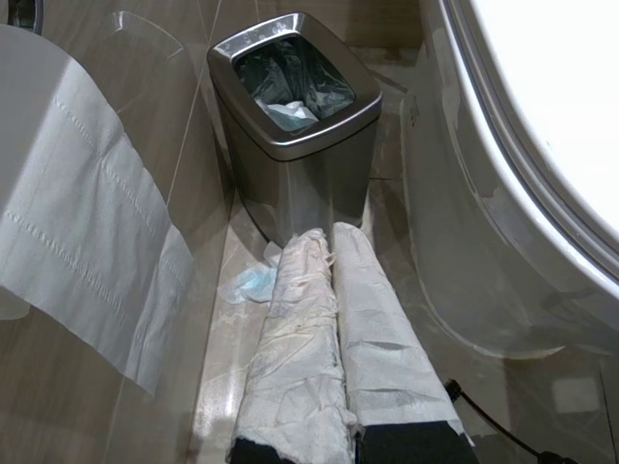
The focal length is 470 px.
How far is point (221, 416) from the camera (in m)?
0.692
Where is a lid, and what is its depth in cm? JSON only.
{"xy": [285, 144], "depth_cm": 57.8}
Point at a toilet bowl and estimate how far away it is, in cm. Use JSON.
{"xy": [574, 110], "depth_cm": 35.4}
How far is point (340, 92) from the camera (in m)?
0.640
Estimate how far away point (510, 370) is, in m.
0.688
